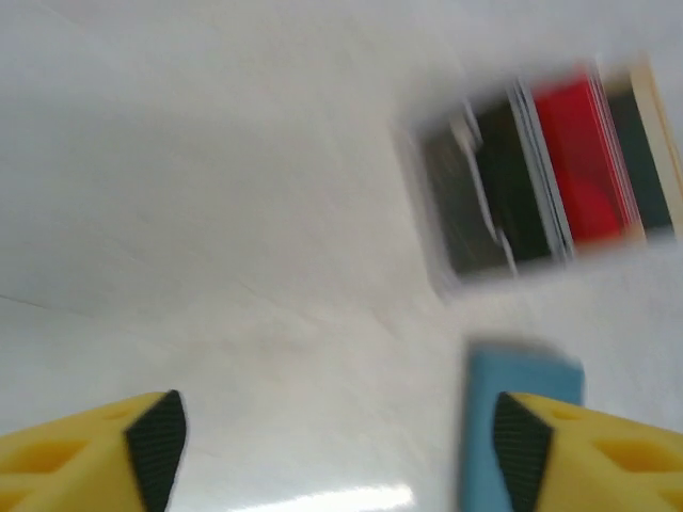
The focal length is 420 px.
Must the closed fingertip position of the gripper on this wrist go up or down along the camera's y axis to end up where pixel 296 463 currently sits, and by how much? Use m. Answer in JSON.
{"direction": "down", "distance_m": 0.066}

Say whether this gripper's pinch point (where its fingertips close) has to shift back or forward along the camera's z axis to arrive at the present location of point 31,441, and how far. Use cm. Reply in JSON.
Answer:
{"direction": "back", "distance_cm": 2.5}

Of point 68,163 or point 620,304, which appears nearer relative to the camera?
point 68,163

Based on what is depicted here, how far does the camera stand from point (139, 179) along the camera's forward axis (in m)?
0.199

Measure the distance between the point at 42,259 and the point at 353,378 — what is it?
6.16 inches

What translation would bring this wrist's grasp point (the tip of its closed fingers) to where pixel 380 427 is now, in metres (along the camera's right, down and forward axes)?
(0.023, 0.055, 0.129)

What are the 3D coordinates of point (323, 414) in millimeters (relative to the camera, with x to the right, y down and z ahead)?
(-6, 80, 213)

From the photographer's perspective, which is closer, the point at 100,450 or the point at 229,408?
the point at 100,450

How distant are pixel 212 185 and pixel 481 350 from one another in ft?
0.588

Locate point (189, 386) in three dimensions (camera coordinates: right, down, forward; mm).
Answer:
(-68, 60, 194)

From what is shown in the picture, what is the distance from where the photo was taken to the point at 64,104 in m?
0.193

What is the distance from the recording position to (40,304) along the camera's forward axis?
7.04 inches

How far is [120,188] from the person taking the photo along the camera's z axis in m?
0.196

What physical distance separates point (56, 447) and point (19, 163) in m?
0.166

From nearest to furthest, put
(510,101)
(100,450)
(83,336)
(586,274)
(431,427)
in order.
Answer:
(100,450) < (83,336) < (510,101) < (431,427) < (586,274)

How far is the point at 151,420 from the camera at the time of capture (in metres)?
0.078

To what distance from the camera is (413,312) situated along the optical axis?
0.780 feet

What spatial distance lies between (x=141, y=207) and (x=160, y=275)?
34 millimetres

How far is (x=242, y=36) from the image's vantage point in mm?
227

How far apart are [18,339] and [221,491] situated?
0.111m

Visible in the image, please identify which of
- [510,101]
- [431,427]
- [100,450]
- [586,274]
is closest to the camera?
[100,450]

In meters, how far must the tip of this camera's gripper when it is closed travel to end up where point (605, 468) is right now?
0.051

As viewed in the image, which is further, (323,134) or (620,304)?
(620,304)

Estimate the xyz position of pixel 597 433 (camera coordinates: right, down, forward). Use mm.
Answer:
(44, 29, 69)

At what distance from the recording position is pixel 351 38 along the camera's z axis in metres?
0.250

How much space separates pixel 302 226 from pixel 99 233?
96mm

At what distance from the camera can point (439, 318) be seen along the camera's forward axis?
0.796 ft
